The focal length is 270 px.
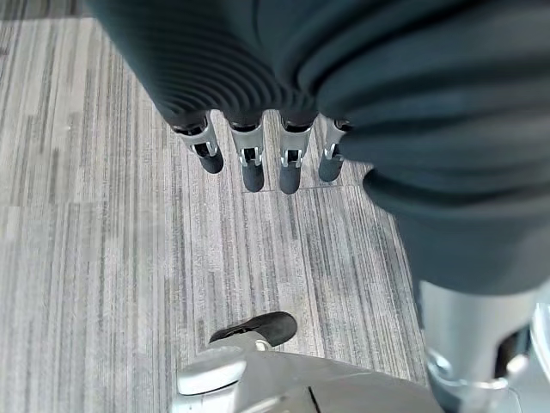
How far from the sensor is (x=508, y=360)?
73 mm

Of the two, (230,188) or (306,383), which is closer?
(306,383)

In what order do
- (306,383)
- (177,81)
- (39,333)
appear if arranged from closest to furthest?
1. (177,81)
2. (306,383)
3. (39,333)

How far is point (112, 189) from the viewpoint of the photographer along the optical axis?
581 millimetres

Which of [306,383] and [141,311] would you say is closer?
[306,383]

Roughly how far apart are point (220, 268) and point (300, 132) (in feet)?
1.569

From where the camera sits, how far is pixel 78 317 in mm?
520

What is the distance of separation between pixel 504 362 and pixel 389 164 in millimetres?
64

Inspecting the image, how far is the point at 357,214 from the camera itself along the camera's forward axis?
2.105 feet

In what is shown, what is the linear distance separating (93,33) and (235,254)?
64.5cm

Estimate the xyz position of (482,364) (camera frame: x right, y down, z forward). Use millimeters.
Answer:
(56, 40, 75)

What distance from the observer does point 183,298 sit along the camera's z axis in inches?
21.68

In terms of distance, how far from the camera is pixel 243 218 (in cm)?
60.3

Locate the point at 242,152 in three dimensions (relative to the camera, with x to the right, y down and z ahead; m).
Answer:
(-0.024, -0.043, 0.168)

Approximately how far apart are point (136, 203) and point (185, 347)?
316 millimetres

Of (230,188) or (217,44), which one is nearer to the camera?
(217,44)

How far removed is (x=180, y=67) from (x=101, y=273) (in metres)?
0.594

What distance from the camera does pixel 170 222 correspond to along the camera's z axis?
0.582 meters

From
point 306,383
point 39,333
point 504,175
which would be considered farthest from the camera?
point 39,333

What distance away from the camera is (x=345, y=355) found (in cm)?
56.2

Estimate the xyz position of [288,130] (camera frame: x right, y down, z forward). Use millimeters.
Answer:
(4, -47, 137)

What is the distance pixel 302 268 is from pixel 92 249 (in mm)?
438

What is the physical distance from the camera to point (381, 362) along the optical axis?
568 millimetres
